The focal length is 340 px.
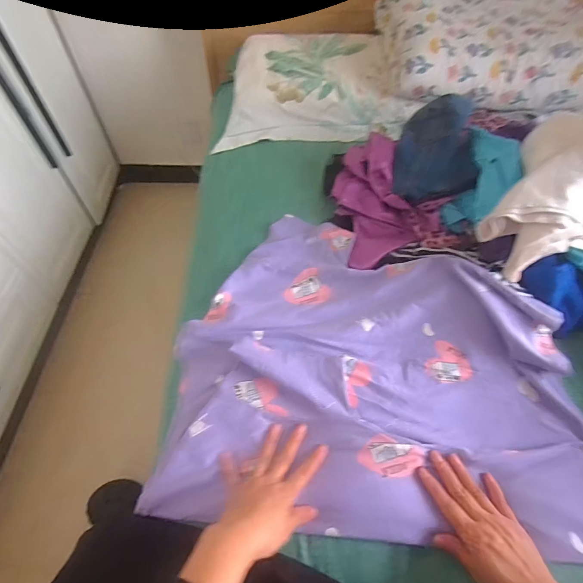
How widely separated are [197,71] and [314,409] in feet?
4.40

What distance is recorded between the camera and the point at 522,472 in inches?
17.06

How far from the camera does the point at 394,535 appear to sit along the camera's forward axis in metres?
0.41

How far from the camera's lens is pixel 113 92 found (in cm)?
130.6

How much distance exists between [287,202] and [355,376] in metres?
0.42

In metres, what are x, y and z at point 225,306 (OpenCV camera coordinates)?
(-0.113, 0.026, 0.583)

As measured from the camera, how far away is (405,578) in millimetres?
396

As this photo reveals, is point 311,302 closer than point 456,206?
Yes

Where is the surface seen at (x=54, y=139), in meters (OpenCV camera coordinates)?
(-0.761, -0.486, 1.084)

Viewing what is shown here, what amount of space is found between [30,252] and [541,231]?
48.60 inches

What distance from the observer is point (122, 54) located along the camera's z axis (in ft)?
4.00

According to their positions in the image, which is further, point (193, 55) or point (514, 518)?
point (193, 55)

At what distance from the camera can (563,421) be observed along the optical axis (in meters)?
0.47

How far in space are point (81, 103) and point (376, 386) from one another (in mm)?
1527

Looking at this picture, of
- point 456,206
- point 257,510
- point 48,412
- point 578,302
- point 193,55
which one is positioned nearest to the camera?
point 257,510

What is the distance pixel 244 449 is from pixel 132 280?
3.167ft

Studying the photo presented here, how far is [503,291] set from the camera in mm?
506

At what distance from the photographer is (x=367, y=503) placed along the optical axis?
1.403 ft

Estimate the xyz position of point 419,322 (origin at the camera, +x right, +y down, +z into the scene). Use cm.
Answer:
(20.1, 4.9, 53.4)

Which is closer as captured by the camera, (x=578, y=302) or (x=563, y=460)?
(x=563, y=460)

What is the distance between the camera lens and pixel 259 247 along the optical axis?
65.3 cm

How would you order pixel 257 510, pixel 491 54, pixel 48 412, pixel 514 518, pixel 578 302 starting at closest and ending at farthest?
pixel 257 510 < pixel 514 518 < pixel 578 302 < pixel 491 54 < pixel 48 412

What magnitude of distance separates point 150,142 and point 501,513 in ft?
5.23
